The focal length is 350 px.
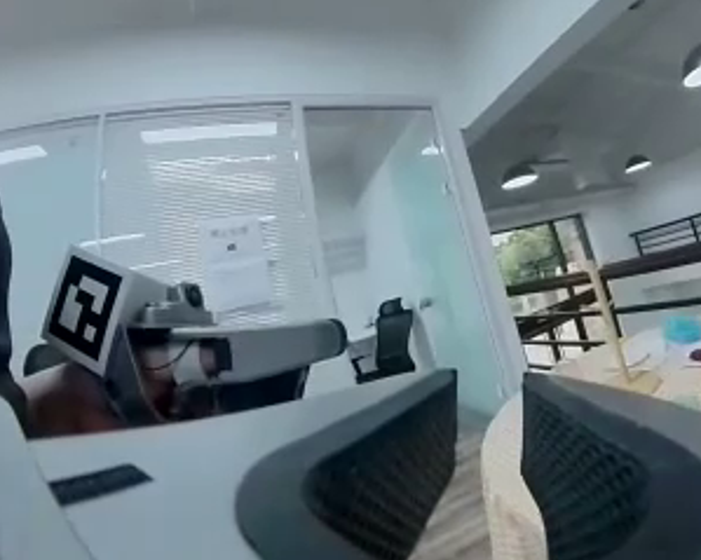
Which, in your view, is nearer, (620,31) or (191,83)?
(191,83)

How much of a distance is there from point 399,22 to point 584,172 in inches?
153.91

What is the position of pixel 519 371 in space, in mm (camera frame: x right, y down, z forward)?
(1034, 632, 2125)

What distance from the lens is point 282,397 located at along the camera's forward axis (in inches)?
10.33

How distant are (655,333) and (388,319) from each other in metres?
2.957

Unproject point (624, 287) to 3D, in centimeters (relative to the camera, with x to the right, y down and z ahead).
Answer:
(523.4, 36.9, 559.3)

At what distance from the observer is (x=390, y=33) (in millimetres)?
2233

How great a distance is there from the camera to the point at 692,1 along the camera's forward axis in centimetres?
191.9

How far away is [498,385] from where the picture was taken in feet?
7.323

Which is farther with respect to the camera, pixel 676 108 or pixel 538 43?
pixel 676 108

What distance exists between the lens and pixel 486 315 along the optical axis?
85.34 inches

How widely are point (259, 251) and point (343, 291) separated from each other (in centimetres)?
308.5

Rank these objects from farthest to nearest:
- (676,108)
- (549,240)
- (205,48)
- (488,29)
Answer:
(549,240)
(676,108)
(205,48)
(488,29)

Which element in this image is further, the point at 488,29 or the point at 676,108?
the point at 676,108

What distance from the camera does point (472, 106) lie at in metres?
2.112

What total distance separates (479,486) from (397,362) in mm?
1761

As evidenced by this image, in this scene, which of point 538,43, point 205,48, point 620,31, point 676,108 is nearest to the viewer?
point 538,43

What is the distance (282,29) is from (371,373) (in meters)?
3.057

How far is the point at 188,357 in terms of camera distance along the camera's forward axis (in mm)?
230

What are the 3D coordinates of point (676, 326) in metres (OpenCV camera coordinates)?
(0.936, 0.197, 0.773)

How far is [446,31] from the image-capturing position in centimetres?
228.9

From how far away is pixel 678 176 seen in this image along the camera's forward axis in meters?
4.549

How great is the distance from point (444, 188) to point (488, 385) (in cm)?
142.5
